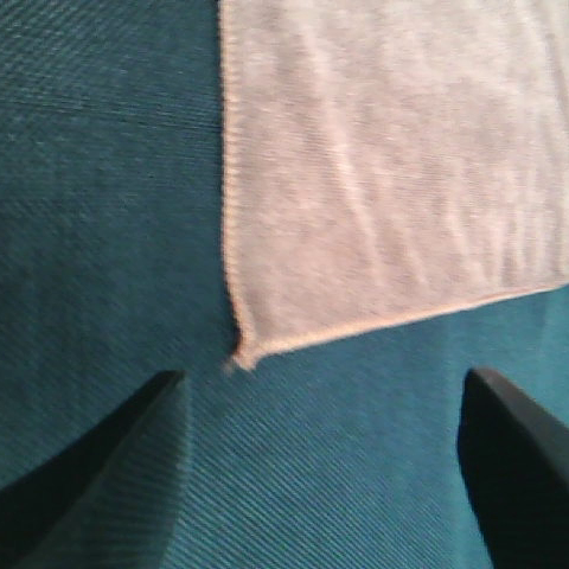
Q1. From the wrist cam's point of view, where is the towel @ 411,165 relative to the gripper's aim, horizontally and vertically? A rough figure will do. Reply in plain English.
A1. Move 0.04 m to the right and 0.02 m up to align with the towel @ 411,165.

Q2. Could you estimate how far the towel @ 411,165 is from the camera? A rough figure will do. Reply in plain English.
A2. The camera is 0.25 m from the towel @ 411,165.

